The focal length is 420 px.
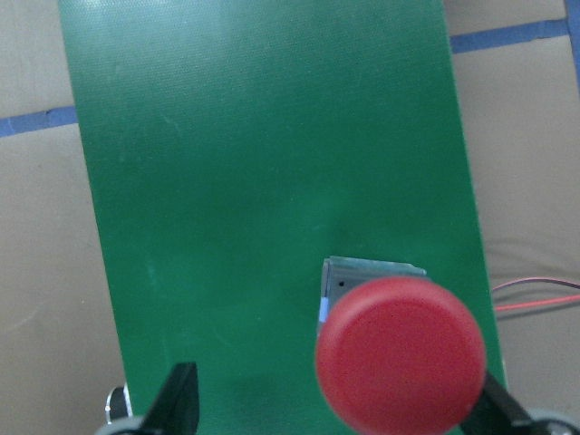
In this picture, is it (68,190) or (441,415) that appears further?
(68,190)

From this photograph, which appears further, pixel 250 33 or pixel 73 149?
pixel 73 149

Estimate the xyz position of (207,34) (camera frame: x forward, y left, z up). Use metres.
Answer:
(0.164, 0.035, 0.070)

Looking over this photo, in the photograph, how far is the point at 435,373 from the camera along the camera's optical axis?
4.66 inches

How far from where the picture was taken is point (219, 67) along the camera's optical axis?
16.4cm

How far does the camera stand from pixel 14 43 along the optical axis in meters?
0.239

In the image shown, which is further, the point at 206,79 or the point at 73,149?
the point at 73,149

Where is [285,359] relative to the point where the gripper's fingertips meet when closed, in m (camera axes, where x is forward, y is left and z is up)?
(0.007, 0.015, 0.002)

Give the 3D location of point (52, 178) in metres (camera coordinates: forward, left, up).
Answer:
(0.240, 0.140, 0.020)

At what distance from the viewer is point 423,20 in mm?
161

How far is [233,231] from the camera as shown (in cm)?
16.5

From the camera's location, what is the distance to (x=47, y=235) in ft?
0.791

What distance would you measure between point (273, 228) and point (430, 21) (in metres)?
0.100

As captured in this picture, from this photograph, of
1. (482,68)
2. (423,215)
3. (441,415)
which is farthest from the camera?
(482,68)

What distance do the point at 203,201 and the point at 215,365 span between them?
66mm

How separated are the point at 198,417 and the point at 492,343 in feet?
0.374

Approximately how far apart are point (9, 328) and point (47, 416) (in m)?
0.056

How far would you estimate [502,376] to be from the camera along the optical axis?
164mm

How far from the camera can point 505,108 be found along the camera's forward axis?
23.3 centimetres

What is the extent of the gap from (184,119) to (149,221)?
43 mm

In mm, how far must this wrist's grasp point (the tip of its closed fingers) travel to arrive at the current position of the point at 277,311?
29

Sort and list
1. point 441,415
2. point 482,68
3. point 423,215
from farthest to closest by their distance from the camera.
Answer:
point 482,68 → point 423,215 → point 441,415

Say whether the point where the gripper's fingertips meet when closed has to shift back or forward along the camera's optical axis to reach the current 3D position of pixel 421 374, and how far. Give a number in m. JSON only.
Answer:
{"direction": "back", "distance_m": 0.041}

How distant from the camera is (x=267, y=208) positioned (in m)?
0.165

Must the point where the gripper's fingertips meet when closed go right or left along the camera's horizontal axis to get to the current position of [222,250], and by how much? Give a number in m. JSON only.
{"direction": "left", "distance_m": 0.040}

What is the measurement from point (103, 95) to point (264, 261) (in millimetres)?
91

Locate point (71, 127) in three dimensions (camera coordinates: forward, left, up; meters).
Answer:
(0.239, 0.128, 0.050)
